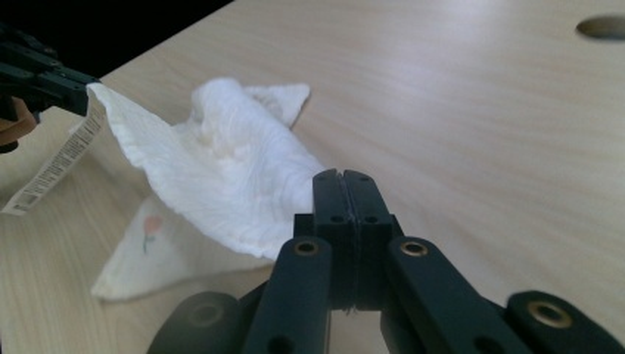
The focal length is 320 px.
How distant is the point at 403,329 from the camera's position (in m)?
0.065

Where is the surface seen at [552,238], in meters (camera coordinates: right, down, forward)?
(0.130, 0.033, 0.171)

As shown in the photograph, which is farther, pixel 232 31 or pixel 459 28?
pixel 232 31

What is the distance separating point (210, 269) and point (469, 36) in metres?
0.316

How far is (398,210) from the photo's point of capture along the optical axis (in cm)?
20.7

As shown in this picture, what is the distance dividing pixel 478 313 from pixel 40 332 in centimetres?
27.8

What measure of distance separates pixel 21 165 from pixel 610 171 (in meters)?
0.550

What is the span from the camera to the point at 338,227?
79mm

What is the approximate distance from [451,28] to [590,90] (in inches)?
5.74

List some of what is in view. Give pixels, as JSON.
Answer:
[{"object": "cloth", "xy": [221, 170]}, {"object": "white label", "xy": [56, 170]}]

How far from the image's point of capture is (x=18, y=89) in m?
0.240

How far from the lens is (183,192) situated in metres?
0.204

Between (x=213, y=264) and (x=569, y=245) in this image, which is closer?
(x=569, y=245)

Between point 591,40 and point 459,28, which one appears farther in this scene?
point 459,28

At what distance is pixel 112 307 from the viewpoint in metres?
0.212

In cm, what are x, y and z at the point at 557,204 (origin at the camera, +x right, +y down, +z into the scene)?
(14.1, 1.6, 18.3)

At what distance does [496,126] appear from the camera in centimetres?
23.2

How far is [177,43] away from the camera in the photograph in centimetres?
50.6
